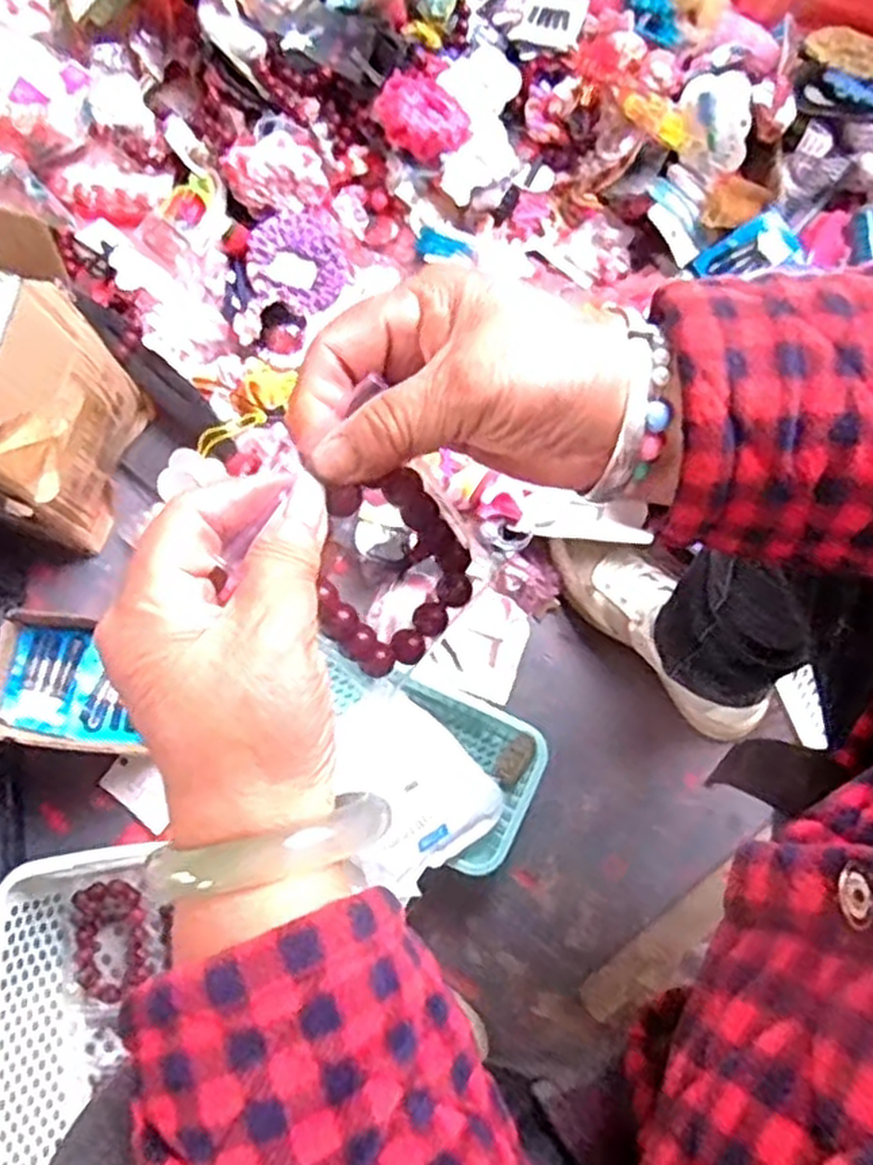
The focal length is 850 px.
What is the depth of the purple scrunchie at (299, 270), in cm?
84.0
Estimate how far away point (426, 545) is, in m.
0.31
